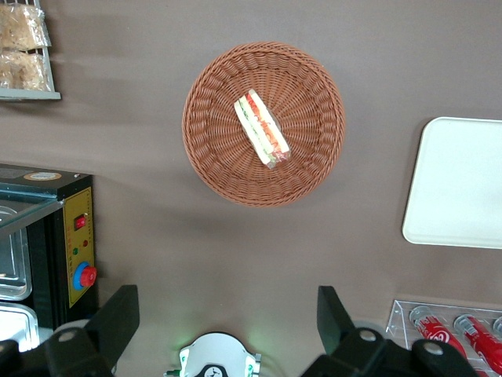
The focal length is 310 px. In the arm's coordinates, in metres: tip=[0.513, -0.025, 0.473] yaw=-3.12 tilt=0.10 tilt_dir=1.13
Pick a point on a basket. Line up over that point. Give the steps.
Basket: pixel (264, 124)
Where the gripper would land: (255, 161)
Error right in the picture ≈ 0.019 m
Error up in the picture ≈ 0.074 m
Picture right, in the arm's axes = (cos(yaw), sin(yaw)) = (cos(-3.12), sin(-3.12)) = (-1.000, -0.022)
Picture up, in the arm's axes = (-sin(yaw), cos(yaw)) = (0.022, -1.000)
Move = error right × picture right + error up × picture up = 0.019 × (-1.000, -0.022) + 0.074 × (0.022, -1.000) = (-0.017, -0.074) m
New position = tip + move = (0.513, -0.025) + (-0.017, -0.074) = (0.496, -0.099) m
Distance to move = √((-0.017)² + (-0.074)²) = 0.076 m
Already lined up (within 0.02 m)? 0.076 ≥ 0.02, so no
